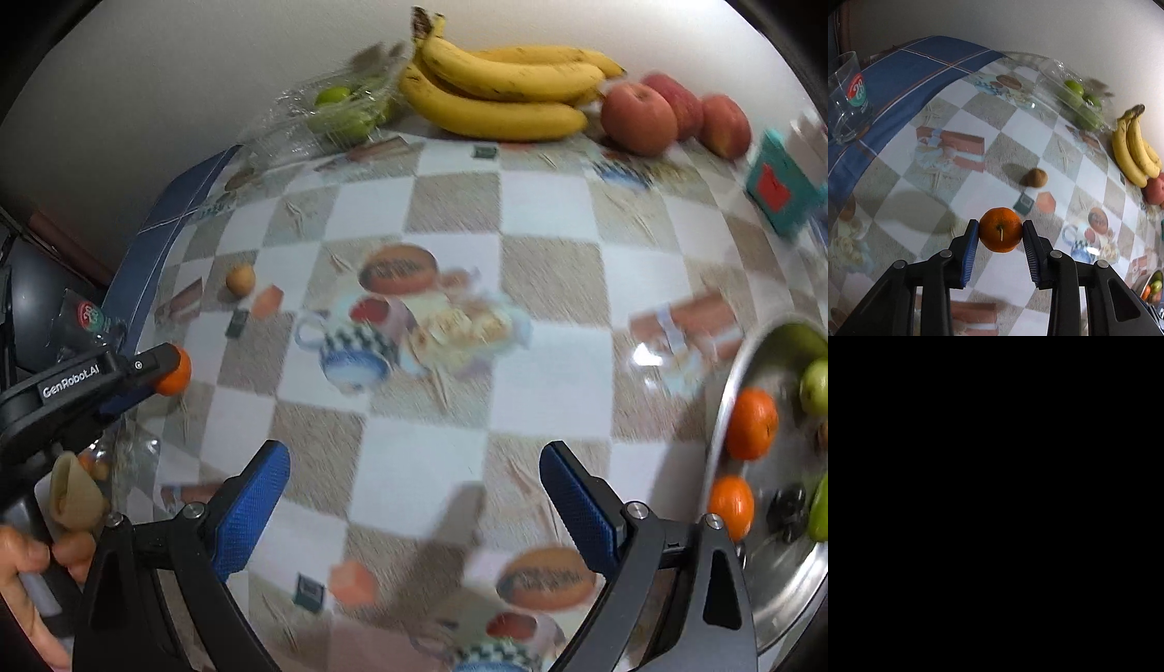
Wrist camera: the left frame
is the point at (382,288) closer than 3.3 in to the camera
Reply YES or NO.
NO
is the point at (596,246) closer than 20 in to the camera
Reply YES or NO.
YES
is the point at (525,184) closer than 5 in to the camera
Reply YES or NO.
NO
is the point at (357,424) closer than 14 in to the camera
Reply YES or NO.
YES
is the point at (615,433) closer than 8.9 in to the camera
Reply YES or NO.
YES
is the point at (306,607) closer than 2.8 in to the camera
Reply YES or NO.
NO
